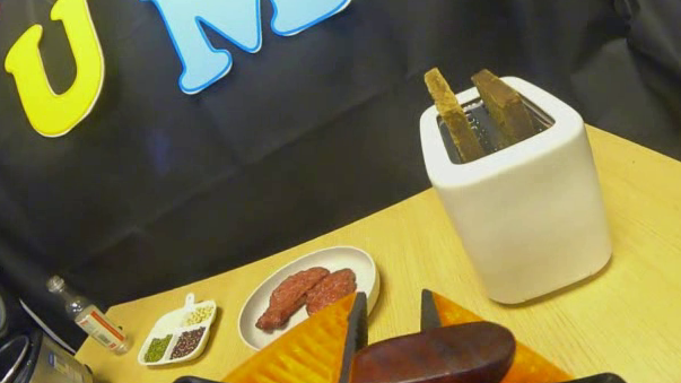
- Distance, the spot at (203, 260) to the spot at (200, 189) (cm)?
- 17.9 cm
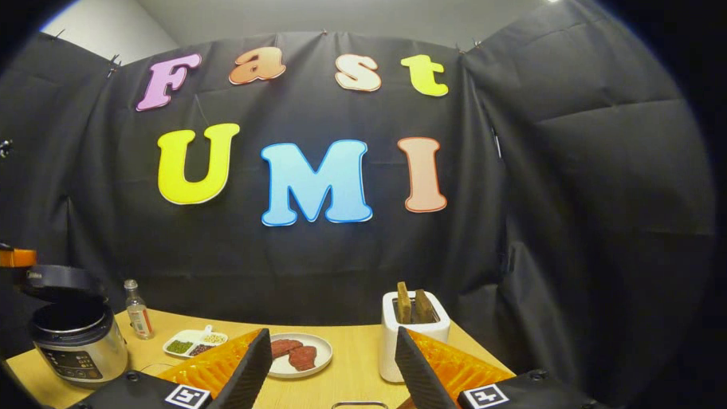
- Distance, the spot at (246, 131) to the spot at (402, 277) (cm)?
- 78.4 cm
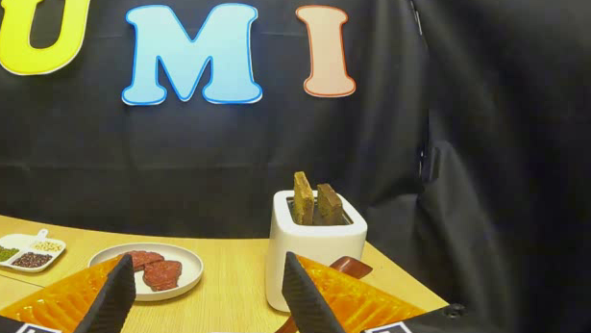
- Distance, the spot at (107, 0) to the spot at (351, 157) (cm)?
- 84.4 cm
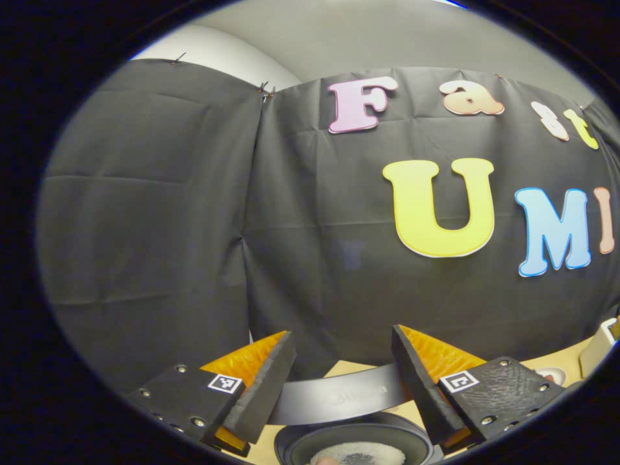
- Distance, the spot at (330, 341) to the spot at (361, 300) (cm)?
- 21.4 cm
